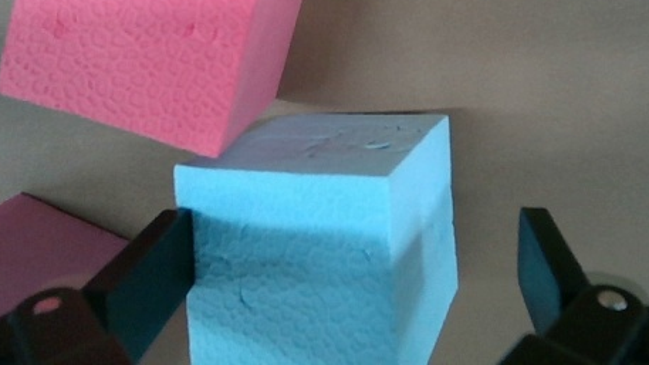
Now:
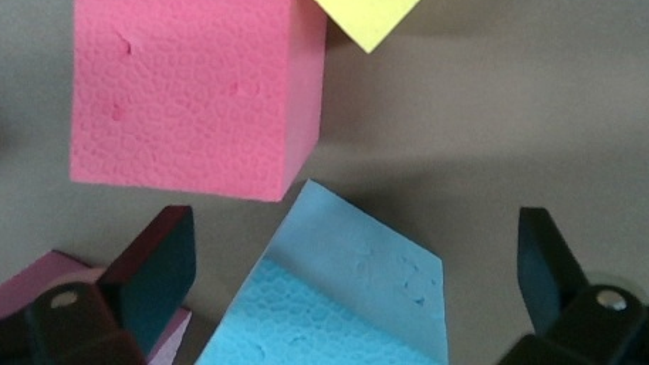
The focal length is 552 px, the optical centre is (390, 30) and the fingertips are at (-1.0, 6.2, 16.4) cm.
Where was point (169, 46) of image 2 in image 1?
out of view
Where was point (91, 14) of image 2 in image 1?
out of view
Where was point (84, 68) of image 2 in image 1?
out of view
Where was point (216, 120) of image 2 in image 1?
[164, 59]
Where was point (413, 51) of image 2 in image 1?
out of view
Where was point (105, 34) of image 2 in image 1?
out of view
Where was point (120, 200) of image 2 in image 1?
[82, 138]
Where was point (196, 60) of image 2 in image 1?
out of view
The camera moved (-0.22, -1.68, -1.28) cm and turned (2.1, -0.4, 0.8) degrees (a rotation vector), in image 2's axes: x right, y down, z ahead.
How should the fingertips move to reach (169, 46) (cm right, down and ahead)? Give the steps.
Same point in image 1: out of view, so can't triangulate
Estimated depth ≈ 14.6 cm
Right of the camera = (x − centre x) × depth / focal length = (169 − 390) × 14.6 / 552 = -5.8 cm
Down from the camera = (y − centre y) × depth / focal length = (46 − 30) × 14.6 / 552 = 0.4 cm
From the fingertips = (right, down, depth) − fingertips = (-5.8, 0.4, 14.6) − (-1.0, 6.2, 16.4) = (-4.8, -5.8, -1.8) cm
Between the fingers? no
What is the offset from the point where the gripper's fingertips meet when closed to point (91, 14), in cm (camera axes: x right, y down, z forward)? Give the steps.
Same point in image 1: out of view, so can't triangulate
Estimated depth ≈ 14.6 cm
Right of the camera = (x − centre x) × depth / focal length = (91 − 390) × 14.6 / 552 = -7.9 cm
Down from the camera = (y − centre y) × depth / focal length = (14 − 30) × 14.6 / 552 = -0.4 cm
From the fingertips = (right, down, depth) − fingertips = (-7.9, -0.4, 14.6) − (-1.0, 6.2, 16.4) = (-6.9, -6.6, -1.8) cm
Between the fingers? no
